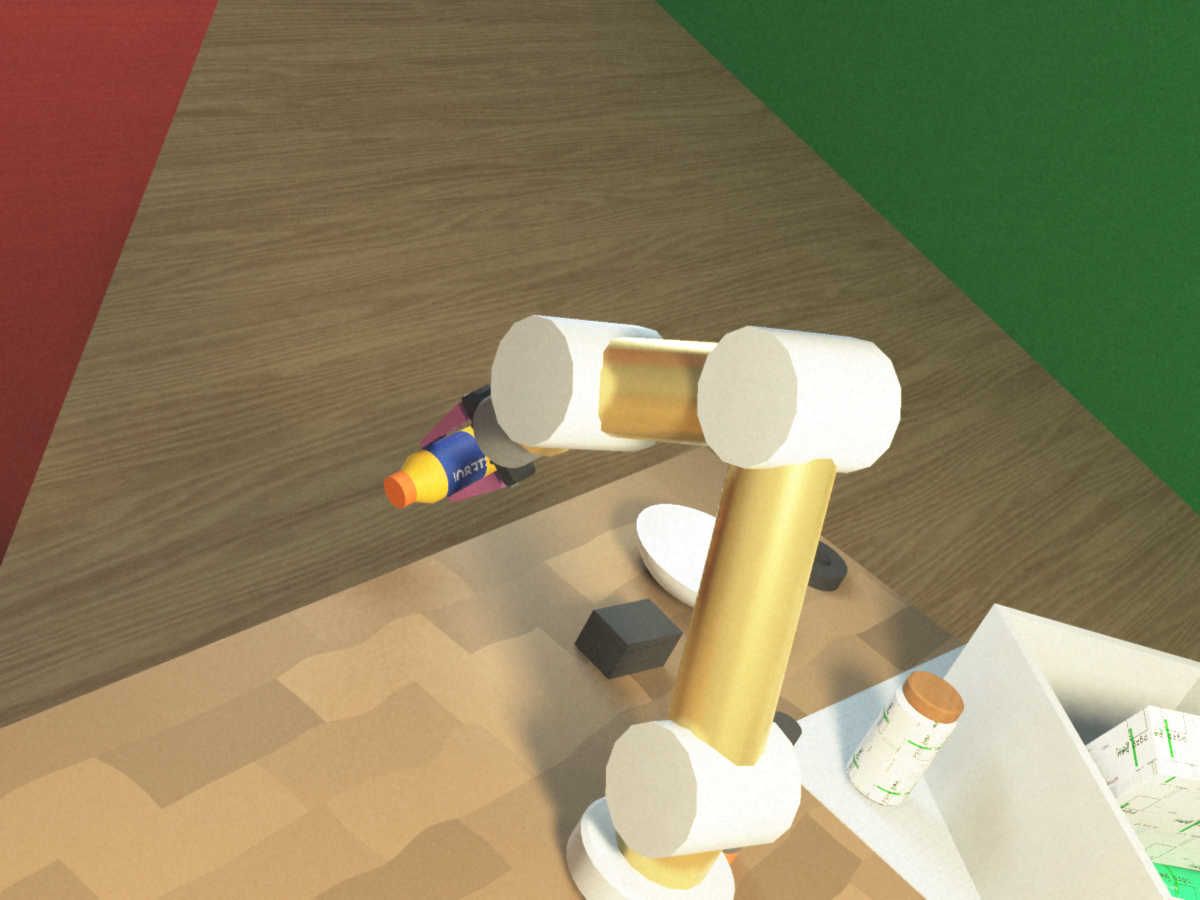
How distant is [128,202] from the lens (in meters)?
2.276

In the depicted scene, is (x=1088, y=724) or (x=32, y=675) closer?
(x=1088, y=724)

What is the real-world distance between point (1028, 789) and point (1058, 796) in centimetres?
4.2

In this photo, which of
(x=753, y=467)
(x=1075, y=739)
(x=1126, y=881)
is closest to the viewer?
(x=753, y=467)

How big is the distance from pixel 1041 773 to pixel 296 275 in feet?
8.194

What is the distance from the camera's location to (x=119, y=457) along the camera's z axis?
3.145m

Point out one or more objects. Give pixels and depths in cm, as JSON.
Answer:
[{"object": "jar", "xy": [905, 738], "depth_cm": 177.2}, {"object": "block", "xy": [628, 638], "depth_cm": 177.6}]

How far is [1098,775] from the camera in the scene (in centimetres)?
167.3

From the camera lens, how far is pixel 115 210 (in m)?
2.266

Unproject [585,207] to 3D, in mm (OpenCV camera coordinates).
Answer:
(-36, -601, 4951)

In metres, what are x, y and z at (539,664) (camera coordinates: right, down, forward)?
(-0.053, 0.189, 1.757)

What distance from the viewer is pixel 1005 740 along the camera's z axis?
1.788 metres

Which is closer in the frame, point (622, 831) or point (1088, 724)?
point (622, 831)

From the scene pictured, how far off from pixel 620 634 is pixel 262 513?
1525 millimetres

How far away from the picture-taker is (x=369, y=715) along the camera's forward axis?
5.216 ft

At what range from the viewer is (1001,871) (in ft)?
5.719

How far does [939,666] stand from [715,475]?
33.1cm

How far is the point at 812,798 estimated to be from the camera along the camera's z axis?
177.5 cm
